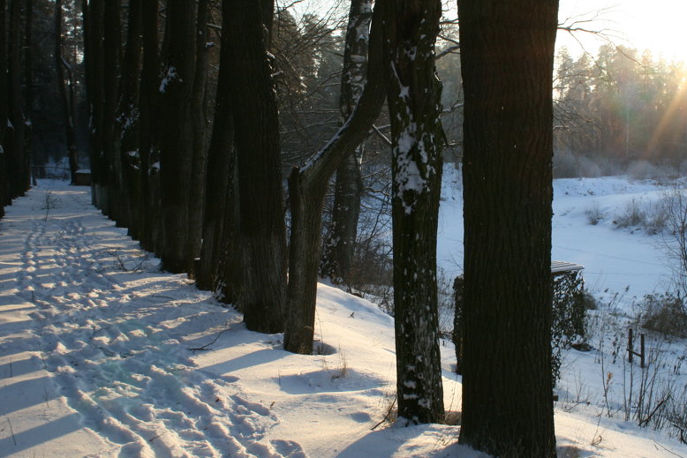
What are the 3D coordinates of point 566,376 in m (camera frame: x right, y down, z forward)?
(3.12, 2.06, 9.37)

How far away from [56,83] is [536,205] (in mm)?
57672

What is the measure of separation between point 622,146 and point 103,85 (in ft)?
189

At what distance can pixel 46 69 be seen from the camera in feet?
176

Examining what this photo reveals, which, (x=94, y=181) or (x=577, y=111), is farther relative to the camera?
(x=94, y=181)

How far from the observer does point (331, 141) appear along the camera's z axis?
6579 millimetres

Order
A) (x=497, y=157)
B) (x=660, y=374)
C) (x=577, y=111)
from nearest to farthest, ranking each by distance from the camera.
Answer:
1. (x=497, y=157)
2. (x=660, y=374)
3. (x=577, y=111)

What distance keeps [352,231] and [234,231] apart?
215 inches

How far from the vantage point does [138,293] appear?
1036 centimetres

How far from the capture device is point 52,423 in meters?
5.04

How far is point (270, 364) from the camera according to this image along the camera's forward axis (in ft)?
21.6

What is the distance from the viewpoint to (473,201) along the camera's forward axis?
398 centimetres

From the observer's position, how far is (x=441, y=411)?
16.2 ft

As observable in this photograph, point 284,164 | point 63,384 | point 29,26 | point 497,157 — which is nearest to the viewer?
point 497,157

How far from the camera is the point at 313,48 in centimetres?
1356

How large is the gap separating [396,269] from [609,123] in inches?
2480

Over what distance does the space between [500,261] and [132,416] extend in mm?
3006

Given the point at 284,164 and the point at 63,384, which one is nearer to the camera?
the point at 63,384

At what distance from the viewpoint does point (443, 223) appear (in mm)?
32004

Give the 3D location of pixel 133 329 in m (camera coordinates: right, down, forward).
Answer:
(-2.36, 1.14, 8.08)

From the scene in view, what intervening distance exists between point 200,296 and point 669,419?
6331 millimetres

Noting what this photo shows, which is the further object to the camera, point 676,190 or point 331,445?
point 676,190

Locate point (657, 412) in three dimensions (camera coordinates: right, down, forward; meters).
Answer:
(3.23, 1.90, 6.83)
